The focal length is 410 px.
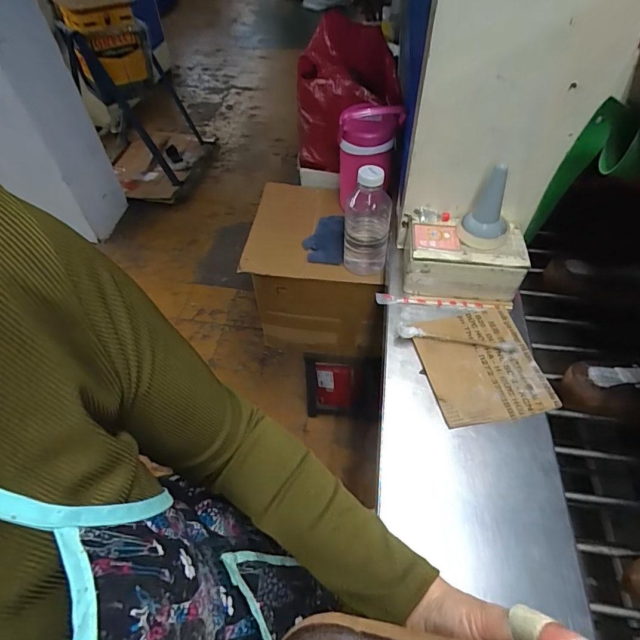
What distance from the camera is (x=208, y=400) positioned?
29.9cm

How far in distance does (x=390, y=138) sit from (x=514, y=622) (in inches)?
34.39

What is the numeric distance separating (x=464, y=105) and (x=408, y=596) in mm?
638

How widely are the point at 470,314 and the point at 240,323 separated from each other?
1207 mm

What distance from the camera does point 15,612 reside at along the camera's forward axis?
0.15 m

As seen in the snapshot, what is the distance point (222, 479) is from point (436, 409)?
1.174 feet

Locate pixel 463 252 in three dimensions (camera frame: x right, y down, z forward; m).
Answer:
(0.245, -0.116, 0.700)

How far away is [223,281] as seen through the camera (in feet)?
6.41

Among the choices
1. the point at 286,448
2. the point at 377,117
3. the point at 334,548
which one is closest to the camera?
the point at 334,548

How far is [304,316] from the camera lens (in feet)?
3.33

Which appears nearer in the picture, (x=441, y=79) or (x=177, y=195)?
(x=441, y=79)

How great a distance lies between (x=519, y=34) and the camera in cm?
53.1

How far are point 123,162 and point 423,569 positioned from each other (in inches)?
109.80

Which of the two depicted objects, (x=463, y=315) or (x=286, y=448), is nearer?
(x=286, y=448)

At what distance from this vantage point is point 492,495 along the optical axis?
534 millimetres

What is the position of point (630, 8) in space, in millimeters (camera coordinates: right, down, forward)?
(380, -382, 502)

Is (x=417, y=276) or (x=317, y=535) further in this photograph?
(x=417, y=276)

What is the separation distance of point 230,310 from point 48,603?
5.434ft

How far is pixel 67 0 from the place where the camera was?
5.760 feet

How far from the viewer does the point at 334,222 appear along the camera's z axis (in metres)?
0.96

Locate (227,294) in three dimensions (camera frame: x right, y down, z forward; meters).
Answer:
(-0.427, -0.117, 1.886)

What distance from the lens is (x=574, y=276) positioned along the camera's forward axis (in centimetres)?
79.0

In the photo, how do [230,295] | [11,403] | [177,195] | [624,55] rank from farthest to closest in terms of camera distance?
[177,195]
[230,295]
[624,55]
[11,403]
